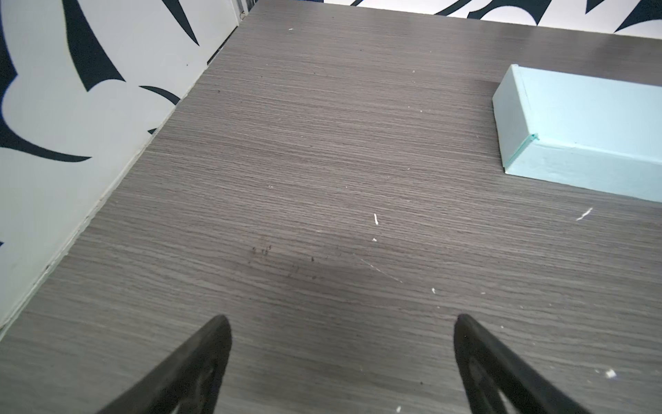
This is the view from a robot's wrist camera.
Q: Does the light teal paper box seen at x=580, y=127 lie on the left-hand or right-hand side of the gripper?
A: right
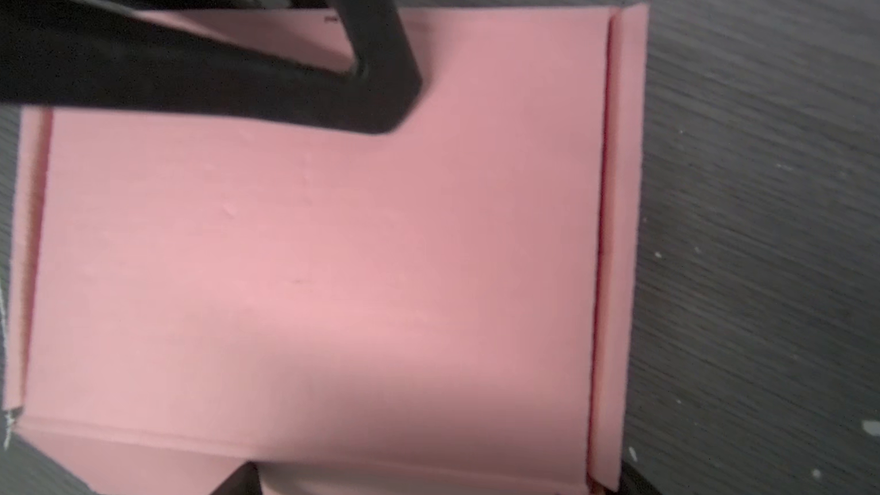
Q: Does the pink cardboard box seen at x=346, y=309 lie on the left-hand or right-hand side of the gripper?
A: left
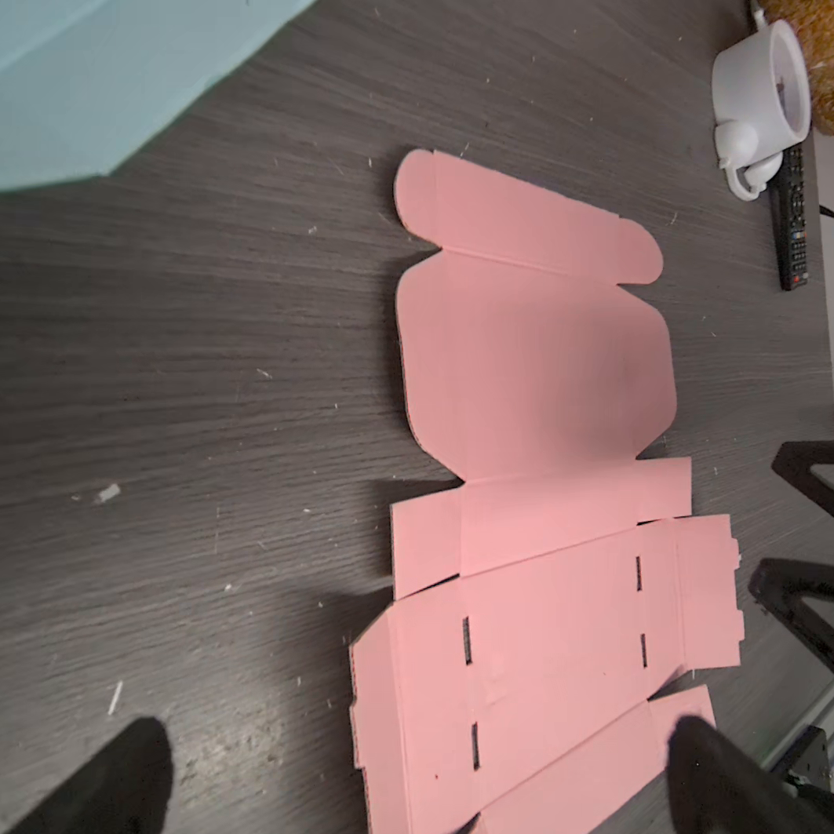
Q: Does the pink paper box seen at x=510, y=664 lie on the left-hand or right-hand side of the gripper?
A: right
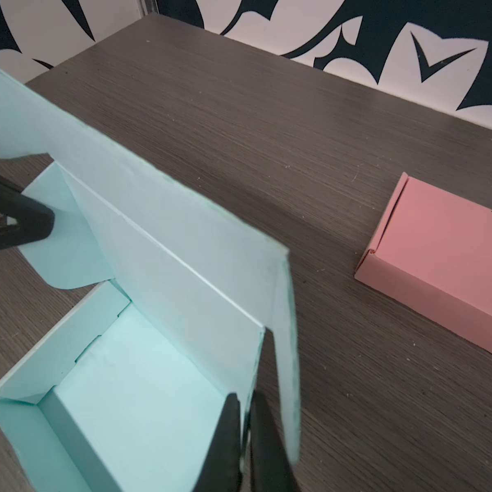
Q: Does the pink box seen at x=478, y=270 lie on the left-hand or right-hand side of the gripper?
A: right
